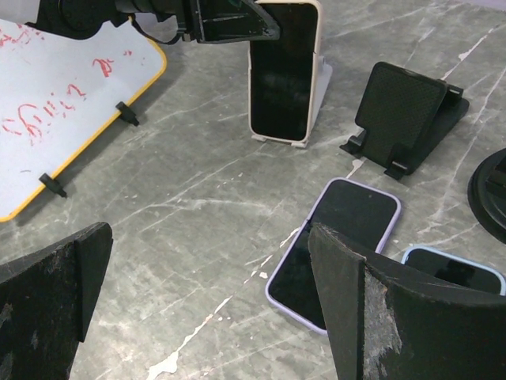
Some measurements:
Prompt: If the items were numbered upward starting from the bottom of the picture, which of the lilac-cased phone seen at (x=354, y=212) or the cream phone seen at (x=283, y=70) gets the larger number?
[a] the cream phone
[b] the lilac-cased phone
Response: a

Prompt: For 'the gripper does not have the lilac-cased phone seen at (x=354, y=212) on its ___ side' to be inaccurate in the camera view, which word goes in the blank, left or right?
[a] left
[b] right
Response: b

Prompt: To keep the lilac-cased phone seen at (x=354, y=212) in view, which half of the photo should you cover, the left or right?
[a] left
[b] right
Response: a

